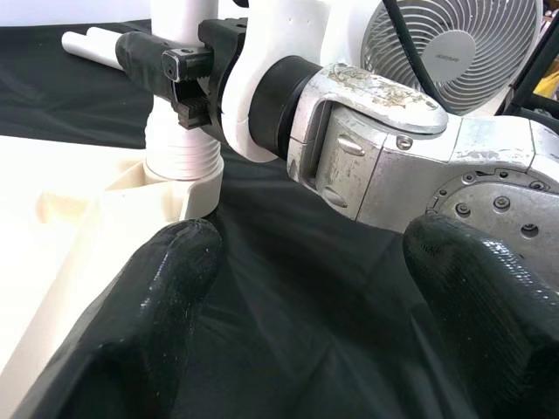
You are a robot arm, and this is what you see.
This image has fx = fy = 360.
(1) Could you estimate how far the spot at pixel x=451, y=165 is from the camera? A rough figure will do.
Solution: 122 mm
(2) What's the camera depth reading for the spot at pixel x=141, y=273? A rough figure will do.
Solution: 67 mm
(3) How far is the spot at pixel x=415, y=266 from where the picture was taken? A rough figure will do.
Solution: 96 mm
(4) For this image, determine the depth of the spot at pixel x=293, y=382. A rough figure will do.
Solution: 201 mm
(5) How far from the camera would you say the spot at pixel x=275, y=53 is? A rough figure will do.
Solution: 148 mm
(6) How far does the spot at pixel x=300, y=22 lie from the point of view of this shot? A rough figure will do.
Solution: 149 mm
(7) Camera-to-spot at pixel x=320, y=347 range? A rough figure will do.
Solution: 221 mm
